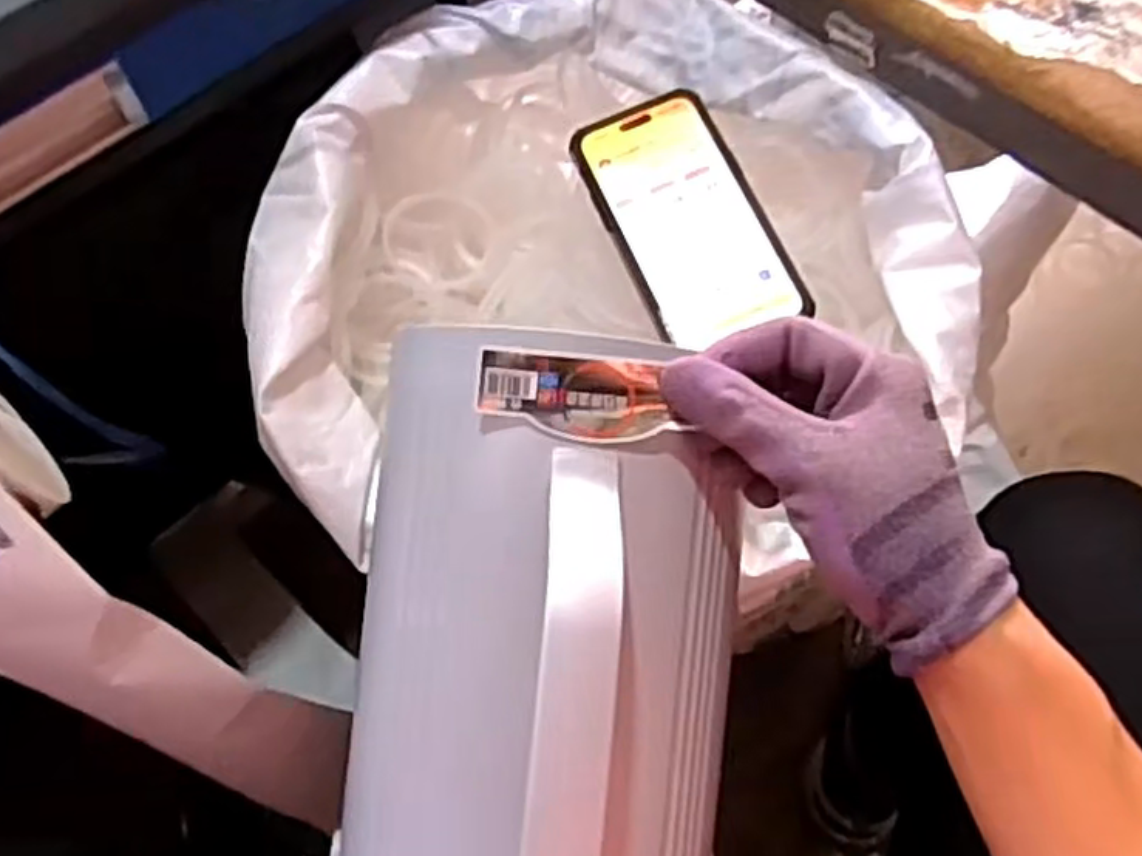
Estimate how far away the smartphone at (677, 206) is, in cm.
56.6
